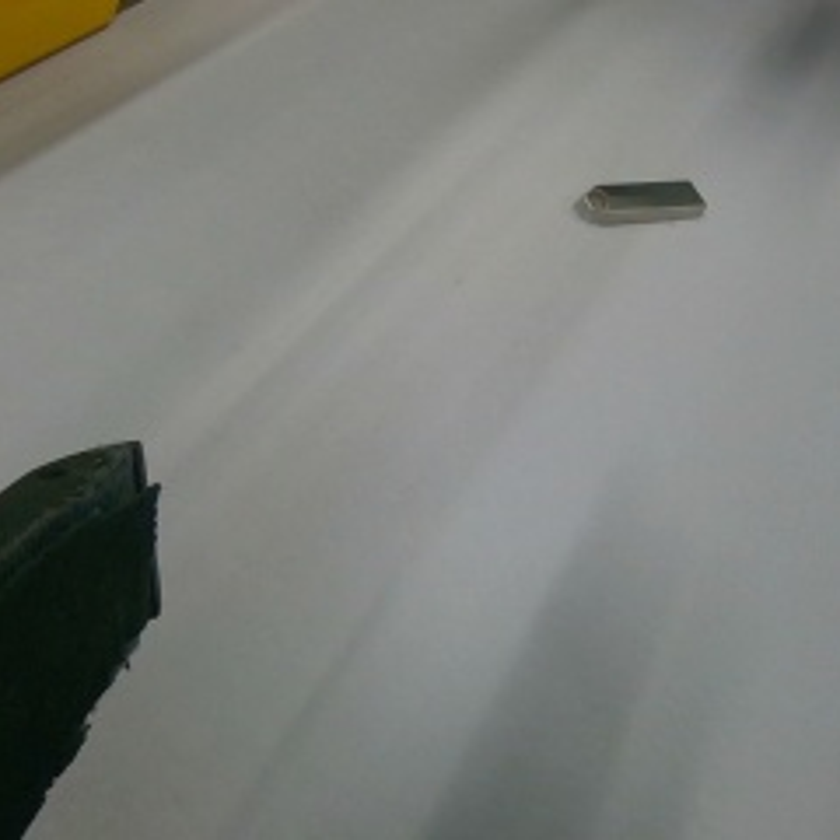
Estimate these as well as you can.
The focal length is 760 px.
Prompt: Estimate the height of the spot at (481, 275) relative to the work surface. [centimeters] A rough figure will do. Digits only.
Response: 0

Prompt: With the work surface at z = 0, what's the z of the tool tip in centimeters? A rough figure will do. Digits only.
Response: 5

